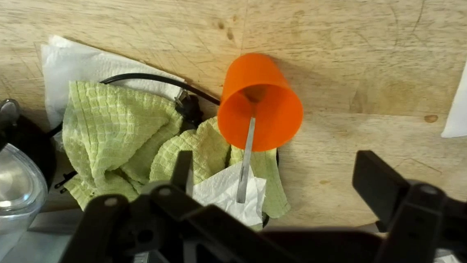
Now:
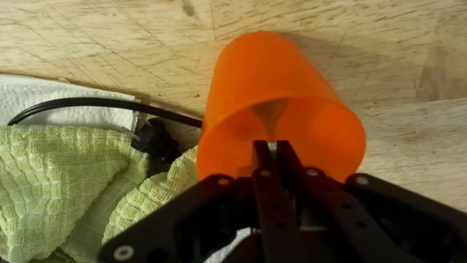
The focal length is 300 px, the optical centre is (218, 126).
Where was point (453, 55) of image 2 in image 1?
[372, 88]
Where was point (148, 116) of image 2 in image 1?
[189, 92]
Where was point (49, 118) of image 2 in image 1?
[126, 83]
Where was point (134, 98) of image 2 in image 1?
[184, 80]
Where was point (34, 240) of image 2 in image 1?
[113, 156]
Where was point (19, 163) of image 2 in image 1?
[109, 108]
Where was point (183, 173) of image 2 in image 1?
[206, 132]
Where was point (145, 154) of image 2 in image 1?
[181, 117]
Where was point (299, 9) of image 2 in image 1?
[291, 47]
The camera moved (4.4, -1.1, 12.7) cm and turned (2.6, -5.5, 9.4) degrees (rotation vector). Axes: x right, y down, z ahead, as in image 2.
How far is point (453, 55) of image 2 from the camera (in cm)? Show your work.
In image 1: (372, 88)
Lens distortion: small
Corrected for the turn = (372, 88) rotated by (-2.6, 5.5, -9.4) degrees = (401, 72)
Disparity in x = 401 - 453 = -52 px
Pixels from centre = 401 - 218 = 183 px
Depth = (focal length * move right - pixels from centre * move ahead) / disparity = (300 * 4.4 - 183 * 12.7) / (-52) = (1320 - 2324.1) / (-52) = -1004.1 / (-52) = 19.3 cm
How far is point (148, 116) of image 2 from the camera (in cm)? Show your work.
In image 1: (189, 92)
Lens distortion: small
Corrected for the turn = (189, 92) rotated by (-2.6, 5.5, -9.4) degrees = (214, 109)
Disparity in x = 214 - 148 = 66 px
Pixels from centre = 214 - 218 = -4 px
Depth = (focal length * move right - pixels from centre * move ahead) / disparity = (300 * 4.4 - (-4) * 12.7) / 66 = (1320 - (-50.8)) / 66 = 1370.8 / 66 = 20.8 cm
